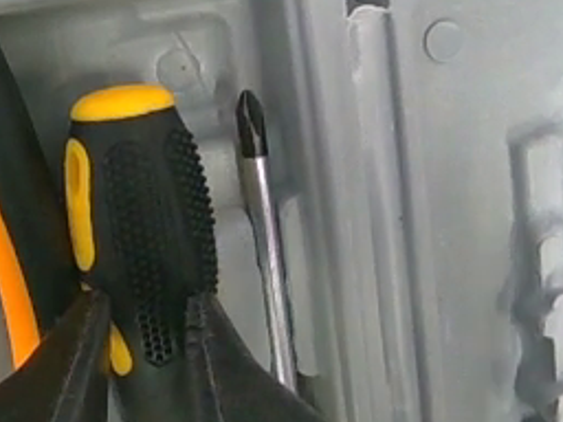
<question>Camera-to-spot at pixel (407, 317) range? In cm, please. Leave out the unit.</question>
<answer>18</answer>
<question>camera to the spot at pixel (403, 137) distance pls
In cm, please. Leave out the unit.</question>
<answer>17</answer>
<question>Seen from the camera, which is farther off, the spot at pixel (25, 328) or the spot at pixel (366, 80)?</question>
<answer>spot at pixel (366, 80)</answer>
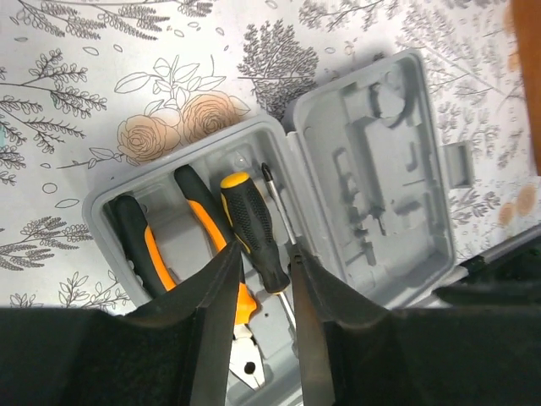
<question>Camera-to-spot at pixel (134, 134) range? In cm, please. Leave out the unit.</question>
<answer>19</answer>
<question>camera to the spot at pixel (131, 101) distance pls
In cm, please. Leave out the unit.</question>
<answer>18</answer>
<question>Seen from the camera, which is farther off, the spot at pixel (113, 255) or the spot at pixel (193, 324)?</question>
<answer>spot at pixel (113, 255)</answer>
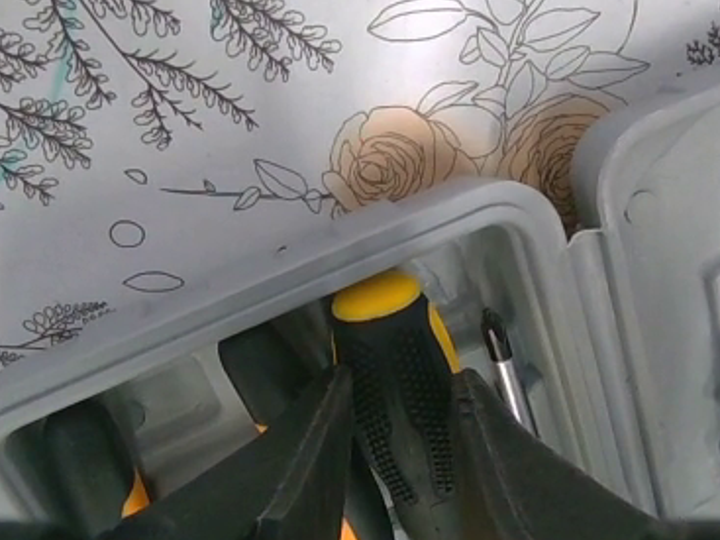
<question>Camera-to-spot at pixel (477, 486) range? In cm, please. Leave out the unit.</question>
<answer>9</answer>
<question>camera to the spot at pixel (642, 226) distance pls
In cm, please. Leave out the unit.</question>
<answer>18</answer>
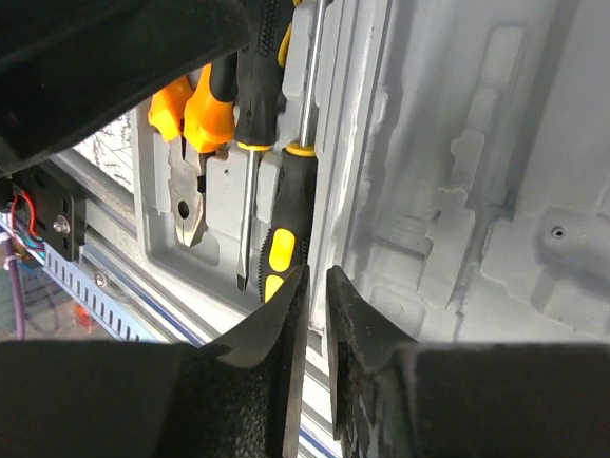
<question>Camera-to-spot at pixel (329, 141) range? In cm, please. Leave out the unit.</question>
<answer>16</answer>
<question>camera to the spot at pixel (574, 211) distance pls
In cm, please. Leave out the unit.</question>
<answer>13</answer>
